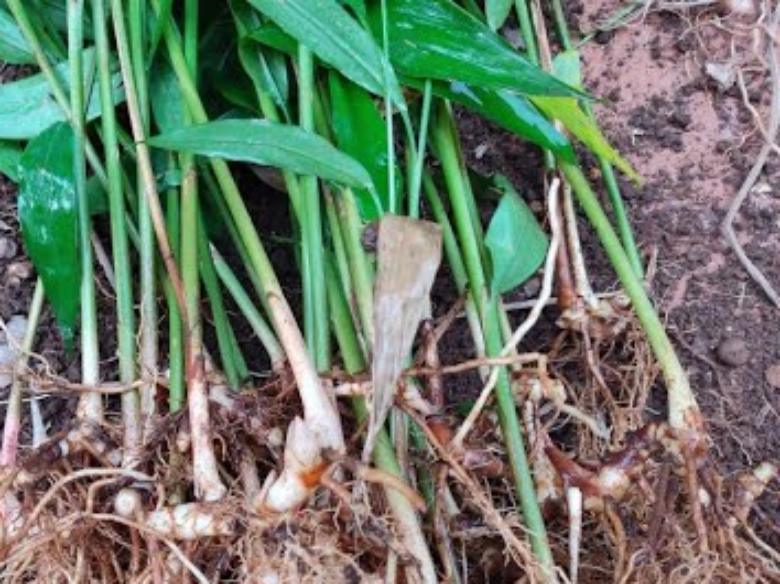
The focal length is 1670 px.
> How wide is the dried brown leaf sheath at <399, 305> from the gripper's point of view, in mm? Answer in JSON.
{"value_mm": 26}
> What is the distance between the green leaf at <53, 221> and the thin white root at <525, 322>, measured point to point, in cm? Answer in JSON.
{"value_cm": 25.4}
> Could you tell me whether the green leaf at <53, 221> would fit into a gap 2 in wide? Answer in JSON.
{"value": true}
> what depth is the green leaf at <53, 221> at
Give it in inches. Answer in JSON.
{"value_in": 35.0}
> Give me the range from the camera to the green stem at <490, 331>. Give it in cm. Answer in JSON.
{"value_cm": 85.8}
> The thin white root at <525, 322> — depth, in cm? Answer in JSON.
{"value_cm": 84.8}
